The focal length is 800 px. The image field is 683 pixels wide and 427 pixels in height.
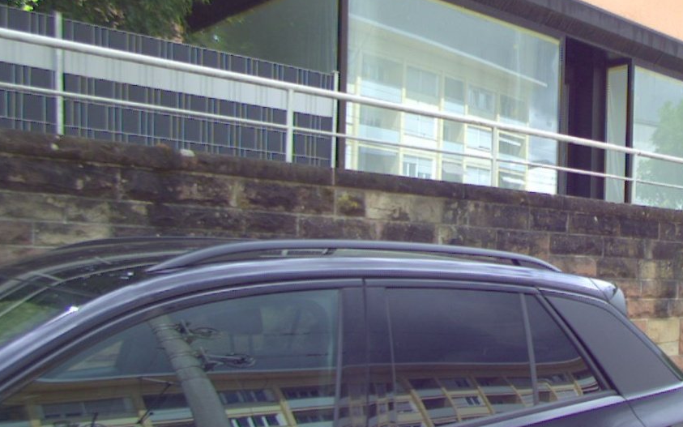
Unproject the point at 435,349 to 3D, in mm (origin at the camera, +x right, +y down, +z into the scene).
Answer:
(361, 504, 3050)

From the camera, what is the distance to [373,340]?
338 cm

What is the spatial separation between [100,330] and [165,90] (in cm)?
594

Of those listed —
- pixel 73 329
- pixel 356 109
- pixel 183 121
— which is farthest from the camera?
pixel 356 109

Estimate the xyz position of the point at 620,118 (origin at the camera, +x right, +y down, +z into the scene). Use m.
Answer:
(3.98, -1.33, 11.19)

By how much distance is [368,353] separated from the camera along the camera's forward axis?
11.2 ft

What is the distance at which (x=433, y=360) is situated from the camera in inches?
119

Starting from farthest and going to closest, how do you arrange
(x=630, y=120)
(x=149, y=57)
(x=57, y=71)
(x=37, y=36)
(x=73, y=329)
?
(x=630, y=120) > (x=57, y=71) > (x=149, y=57) > (x=37, y=36) > (x=73, y=329)

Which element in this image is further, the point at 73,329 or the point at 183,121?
the point at 183,121

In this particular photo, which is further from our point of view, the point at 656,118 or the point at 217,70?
the point at 656,118

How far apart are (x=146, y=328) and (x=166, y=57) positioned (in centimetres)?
297

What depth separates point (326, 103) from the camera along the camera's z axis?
26.8 ft

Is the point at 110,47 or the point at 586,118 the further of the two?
the point at 586,118

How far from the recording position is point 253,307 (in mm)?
1891

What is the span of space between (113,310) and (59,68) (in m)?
5.57

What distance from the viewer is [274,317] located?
1.95 m

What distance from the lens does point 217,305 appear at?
181cm

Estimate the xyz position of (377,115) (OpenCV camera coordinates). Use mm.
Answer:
(437, -1074, 9449)

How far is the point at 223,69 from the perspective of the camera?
182 inches

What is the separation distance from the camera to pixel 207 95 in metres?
7.55

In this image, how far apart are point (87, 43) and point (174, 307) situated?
290 centimetres

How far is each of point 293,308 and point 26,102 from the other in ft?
17.9

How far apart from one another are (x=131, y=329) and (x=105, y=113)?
5510mm
